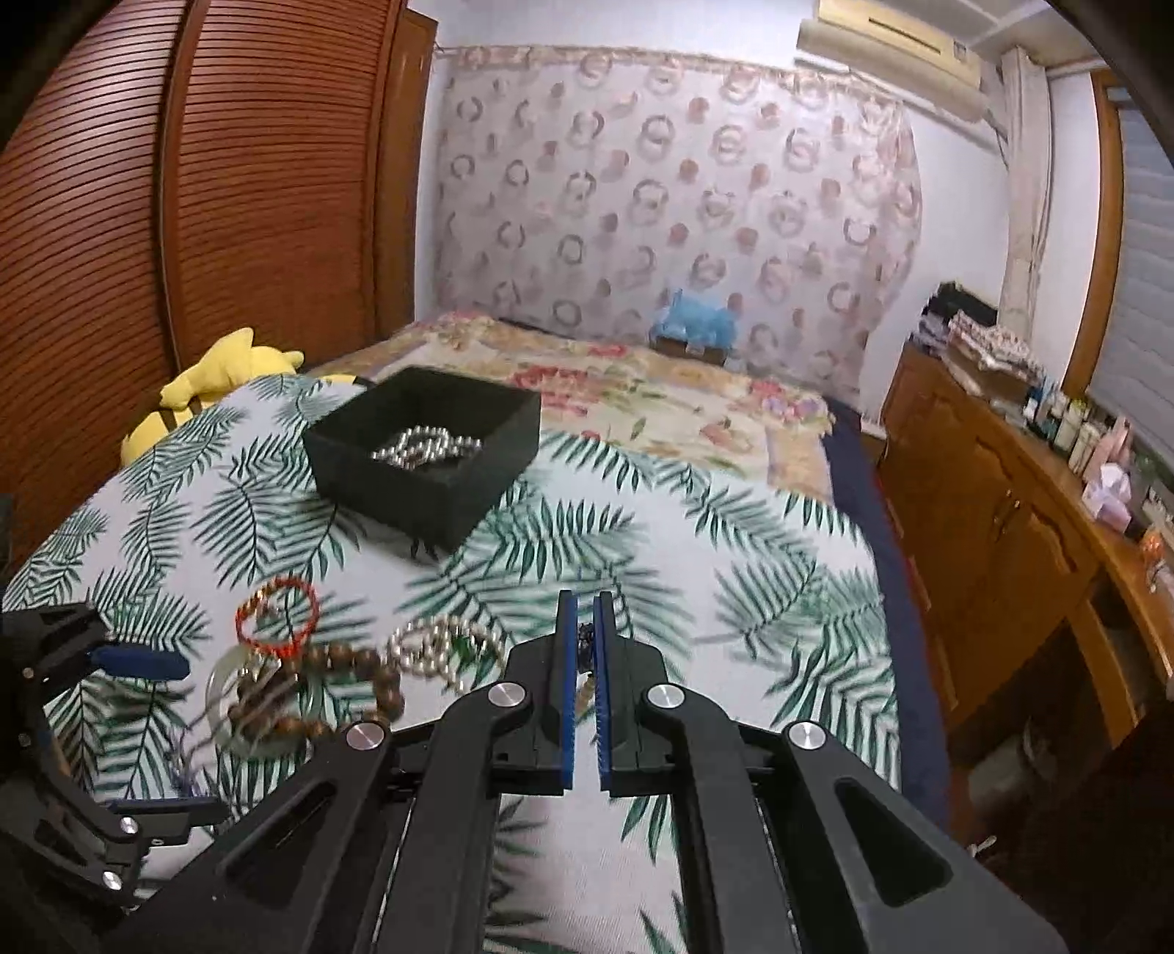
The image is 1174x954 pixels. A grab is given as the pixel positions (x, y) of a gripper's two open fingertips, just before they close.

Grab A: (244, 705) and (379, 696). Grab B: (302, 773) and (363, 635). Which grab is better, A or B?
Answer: B

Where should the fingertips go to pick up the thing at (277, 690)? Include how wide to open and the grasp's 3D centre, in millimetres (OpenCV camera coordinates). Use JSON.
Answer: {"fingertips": [[282, 776], [335, 636]], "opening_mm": 84, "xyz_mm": [-134, 100, 172]}

